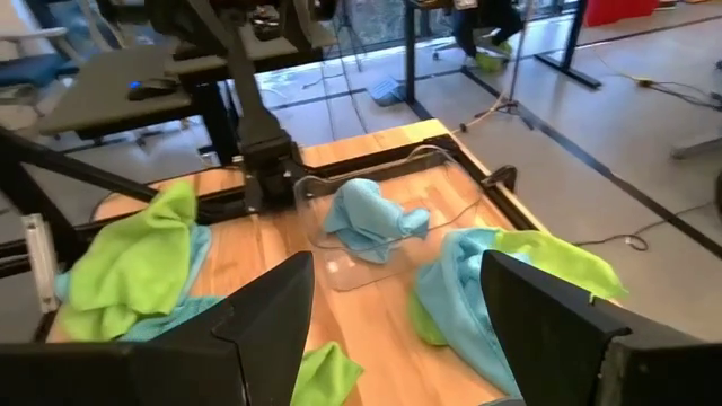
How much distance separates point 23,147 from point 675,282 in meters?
2.05

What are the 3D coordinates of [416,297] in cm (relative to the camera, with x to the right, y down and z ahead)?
(6.8, 13.2, 50.9)

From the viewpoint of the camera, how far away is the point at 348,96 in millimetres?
3060

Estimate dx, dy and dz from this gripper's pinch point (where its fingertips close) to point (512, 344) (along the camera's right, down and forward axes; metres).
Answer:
(0.024, 0.016, -0.021)

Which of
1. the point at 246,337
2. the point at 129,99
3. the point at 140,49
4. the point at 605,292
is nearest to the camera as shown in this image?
the point at 246,337

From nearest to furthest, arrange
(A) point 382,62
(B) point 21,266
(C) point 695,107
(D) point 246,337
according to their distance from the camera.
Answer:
(D) point 246,337 → (B) point 21,266 → (C) point 695,107 → (A) point 382,62

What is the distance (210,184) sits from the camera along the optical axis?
2.513 feet

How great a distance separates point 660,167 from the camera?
2070mm

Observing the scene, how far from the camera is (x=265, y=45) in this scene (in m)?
1.02

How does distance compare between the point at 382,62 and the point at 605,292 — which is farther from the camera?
the point at 382,62

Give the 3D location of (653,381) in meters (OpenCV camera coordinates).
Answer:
(0.039, 0.025, 0.050)

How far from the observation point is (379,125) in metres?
2.65

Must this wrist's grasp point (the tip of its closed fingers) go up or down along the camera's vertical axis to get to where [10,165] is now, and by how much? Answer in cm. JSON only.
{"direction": "up", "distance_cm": 7.1}

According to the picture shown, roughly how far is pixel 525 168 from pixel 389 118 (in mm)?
1042

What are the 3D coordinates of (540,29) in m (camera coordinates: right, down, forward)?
(1.825, -1.824, 3.833)

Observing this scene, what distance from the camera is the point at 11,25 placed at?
8.542 feet

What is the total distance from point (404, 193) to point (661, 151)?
2.27m

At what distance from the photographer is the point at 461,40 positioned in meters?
3.14

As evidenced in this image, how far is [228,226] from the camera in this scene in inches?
26.45

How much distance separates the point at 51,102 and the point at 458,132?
2.88 m

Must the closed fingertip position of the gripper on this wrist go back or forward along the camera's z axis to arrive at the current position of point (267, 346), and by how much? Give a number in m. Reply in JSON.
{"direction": "back", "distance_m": 0.039}

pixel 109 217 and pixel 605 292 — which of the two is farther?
pixel 109 217

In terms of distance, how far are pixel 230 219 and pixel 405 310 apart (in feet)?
1.24

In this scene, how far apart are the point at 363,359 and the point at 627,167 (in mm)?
2256

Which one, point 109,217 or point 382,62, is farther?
point 382,62

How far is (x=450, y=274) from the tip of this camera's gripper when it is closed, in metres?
0.37

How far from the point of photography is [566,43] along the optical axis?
3.04 metres
